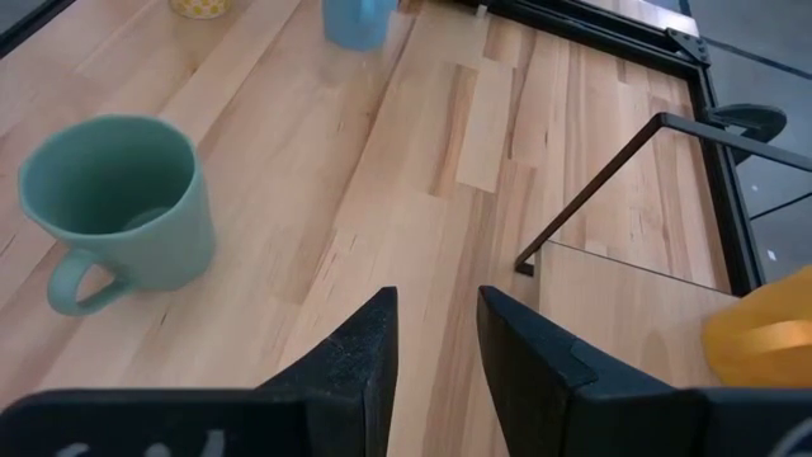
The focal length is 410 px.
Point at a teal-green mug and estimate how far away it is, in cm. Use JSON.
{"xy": [114, 196], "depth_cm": 28.2}
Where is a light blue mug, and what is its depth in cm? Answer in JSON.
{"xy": [357, 18], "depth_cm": 43.5}
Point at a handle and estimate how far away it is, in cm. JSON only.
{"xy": [78, 260], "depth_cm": 21.4}
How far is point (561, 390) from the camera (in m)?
0.062
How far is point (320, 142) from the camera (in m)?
0.391
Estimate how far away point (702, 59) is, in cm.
57.1
